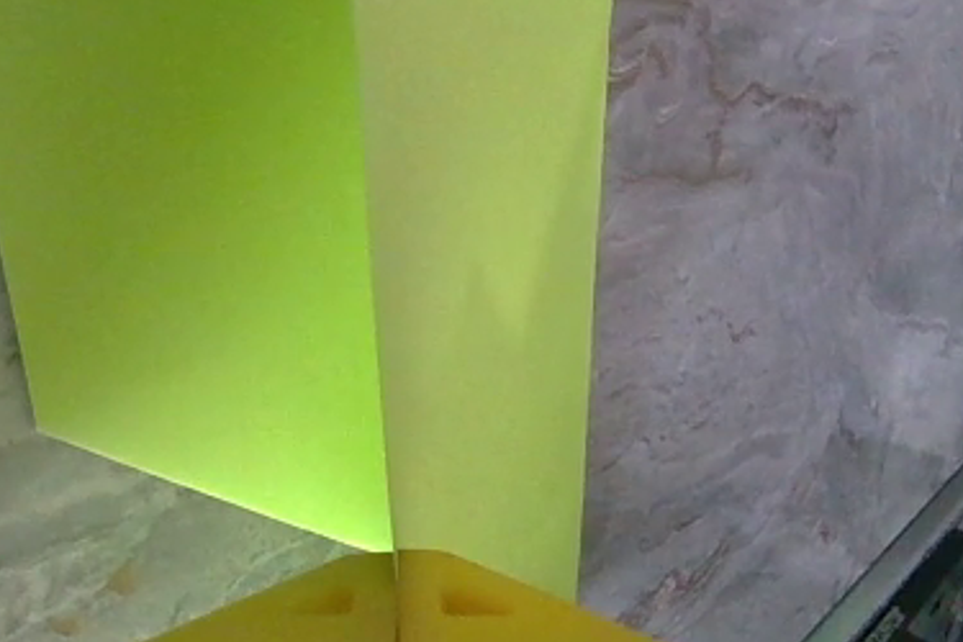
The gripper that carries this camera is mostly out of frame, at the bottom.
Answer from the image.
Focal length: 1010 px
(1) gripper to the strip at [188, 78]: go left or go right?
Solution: left
